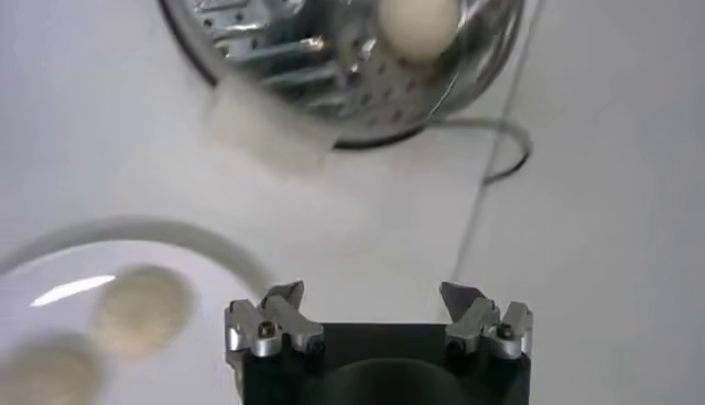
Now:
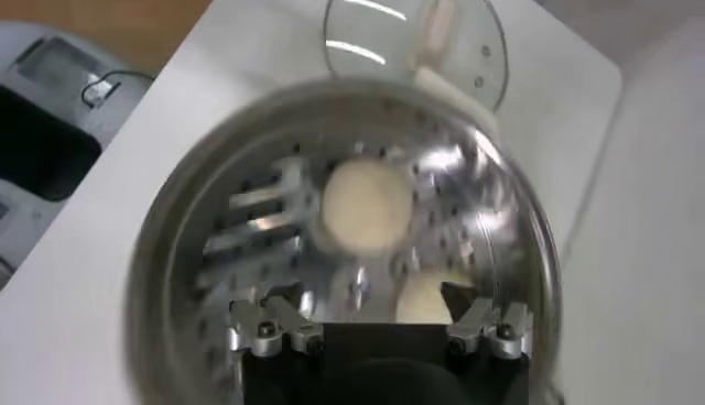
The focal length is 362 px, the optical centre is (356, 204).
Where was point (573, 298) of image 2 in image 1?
[554, 60]
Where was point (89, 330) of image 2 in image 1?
[86, 101]
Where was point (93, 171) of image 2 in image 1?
out of view
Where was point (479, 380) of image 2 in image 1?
on the gripper
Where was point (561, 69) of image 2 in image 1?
out of view
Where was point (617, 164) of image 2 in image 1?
out of view
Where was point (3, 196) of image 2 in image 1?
out of view
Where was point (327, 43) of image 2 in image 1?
out of view
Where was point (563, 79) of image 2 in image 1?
out of view
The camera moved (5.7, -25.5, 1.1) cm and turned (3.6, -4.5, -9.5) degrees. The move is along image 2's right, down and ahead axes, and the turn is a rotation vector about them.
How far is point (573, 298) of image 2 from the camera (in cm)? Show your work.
Match in image 1: (554, 60)
Lens distortion: small
With the camera's turn undone = (554, 60) rotated by (-3.6, 4.5, 9.5) degrees = (608, 117)
Parallax in y = 117 - 298 = -181 px
Pixels from centre = 117 - 204 = -87 px
Depth = (focal length * move down - pixels from centre * move ahead) / parallax = (362 * (-25.5) - (-87) * 1.1) / (-181) = (-9231 - (-95.7)) / (-181) = -9135.3 / (-181) = 50.5 cm
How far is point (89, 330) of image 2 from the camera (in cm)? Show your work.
Match in image 1: (86, 101)
Lens distortion: small
With the camera's turn undone = (86, 101) rotated by (-3.6, 4.5, 9.5) degrees = (149, 92)
Parallax in y = 92 - 330 = -238 px
Pixels from centre = 92 - 204 = -112 px
Depth = (focal length * move down - pixels from centre * move ahead) / parallax = (362 * (-25.5) - (-112) * 1.1) / (-238) = (-9231 - (-123.2)) / (-238) = -9107.8 / (-238) = 38.3 cm
